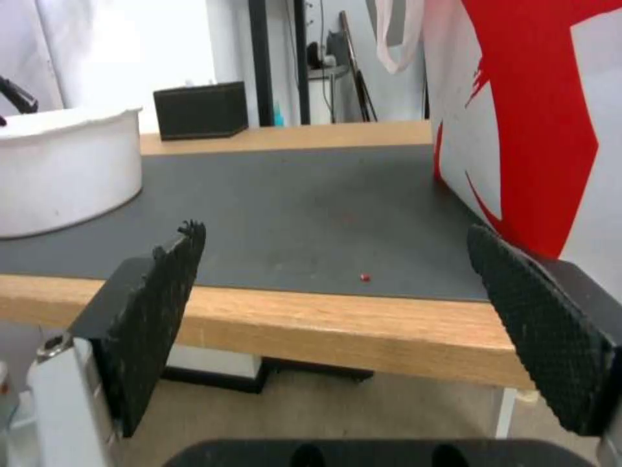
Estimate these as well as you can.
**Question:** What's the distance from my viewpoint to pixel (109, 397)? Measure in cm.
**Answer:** 7.5 centimeters

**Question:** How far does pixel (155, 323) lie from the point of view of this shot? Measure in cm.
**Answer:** 9.2 centimeters

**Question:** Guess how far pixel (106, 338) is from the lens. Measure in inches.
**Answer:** 2.9 inches

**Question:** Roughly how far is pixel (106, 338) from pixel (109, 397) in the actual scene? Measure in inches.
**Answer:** 0.5 inches

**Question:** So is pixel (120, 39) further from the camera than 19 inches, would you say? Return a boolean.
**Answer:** true

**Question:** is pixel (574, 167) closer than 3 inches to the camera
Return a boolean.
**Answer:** false

